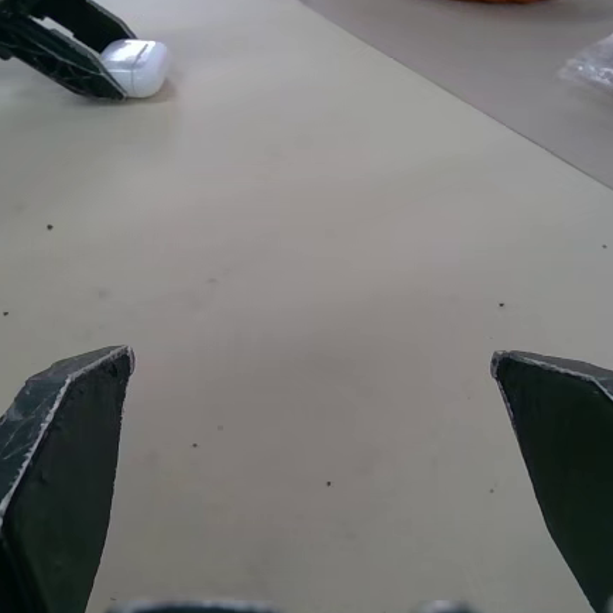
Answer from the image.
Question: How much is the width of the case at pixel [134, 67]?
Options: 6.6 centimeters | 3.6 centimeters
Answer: 3.6 centimeters

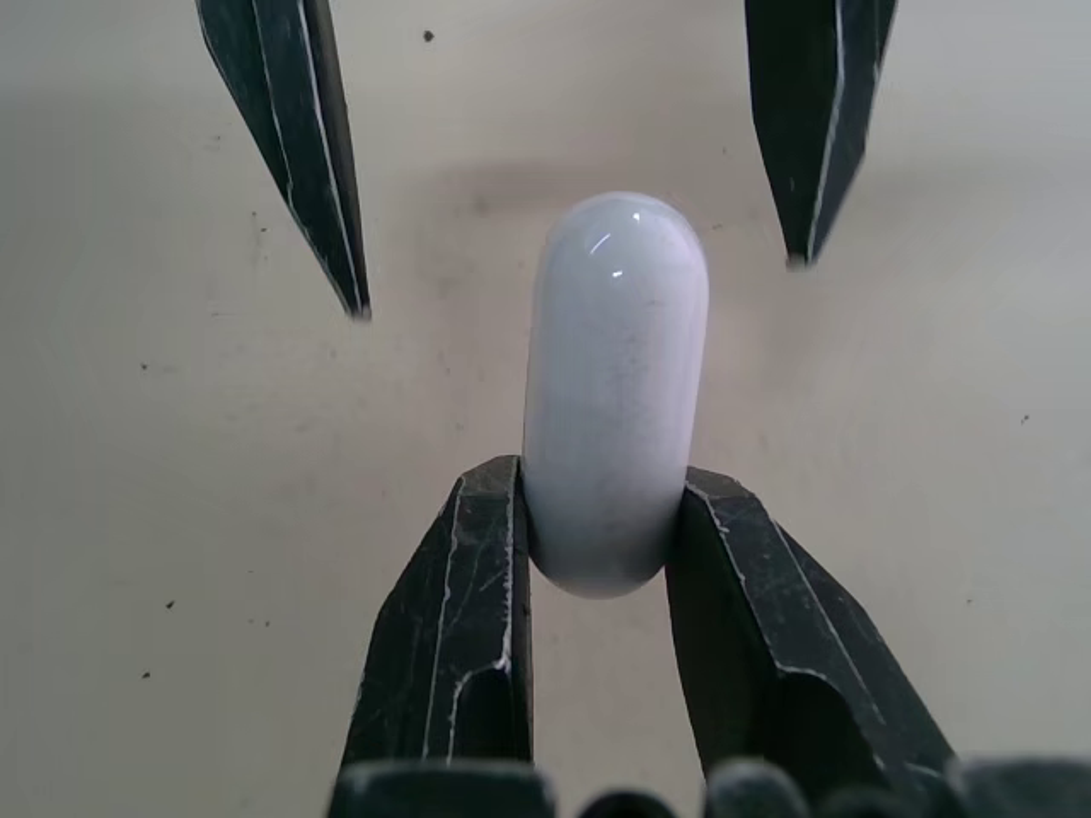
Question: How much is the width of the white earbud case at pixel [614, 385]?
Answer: 2.1 centimeters

